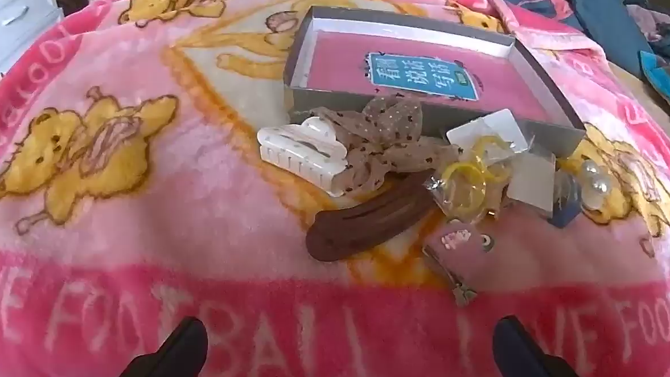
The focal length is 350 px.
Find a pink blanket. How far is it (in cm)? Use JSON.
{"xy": [120, 271], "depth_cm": 18.9}
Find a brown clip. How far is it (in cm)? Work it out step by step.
Location: (369, 227)
Opposite edges: (365, 200), (385, 242)
Apparent span = sqrt((385 - 365)^2 + (242 - 200)^2) = 47 px
True span ≈ 3.2 cm
Depth = focal length * true span / apparent span = 350 * 3.2 / 47 = 23.8 cm
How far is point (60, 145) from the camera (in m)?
0.26
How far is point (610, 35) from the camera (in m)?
0.54
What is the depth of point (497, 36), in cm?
42.8
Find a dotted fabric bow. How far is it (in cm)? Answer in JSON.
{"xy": [387, 135], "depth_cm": 26.0}
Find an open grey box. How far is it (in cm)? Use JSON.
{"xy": [345, 101], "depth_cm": 28.1}
